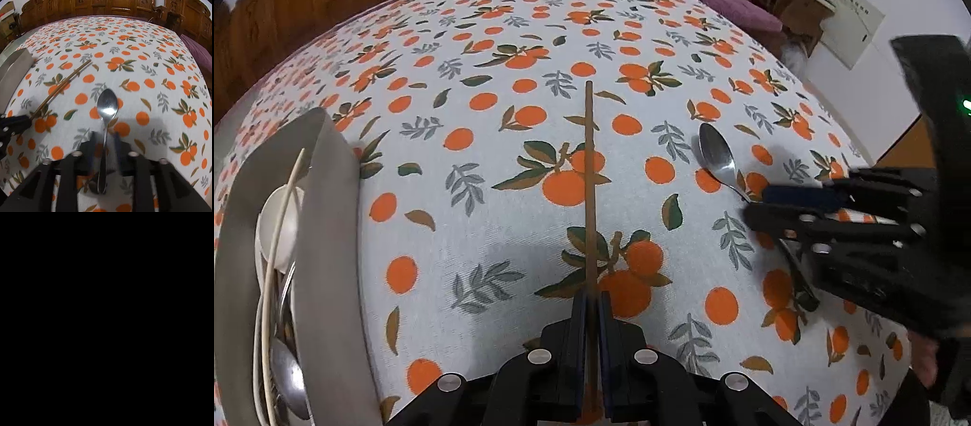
Which one is deeper in the image, the spot at <145, 119> or the spot at <153, 33>?
Answer:
The more distant is the spot at <153, 33>.
Is the spoon at pixel <107, 111> nearer the camera than the spot at <158, 47> is?
Answer:
Yes.
Could you estimate how much farther the spot at <161, 76> is from the camera than the spot at <30, 120>?
Answer:
The spot at <161, 76> sits 5.1 cm further back.
What's the depth of the spot at <177, 163> in this frame?
Answer:
Depth: 10.4 cm.
Work out how far the spot at <67, 118> is from the camera's viewpoint.
Answer:
14.1 cm or so.
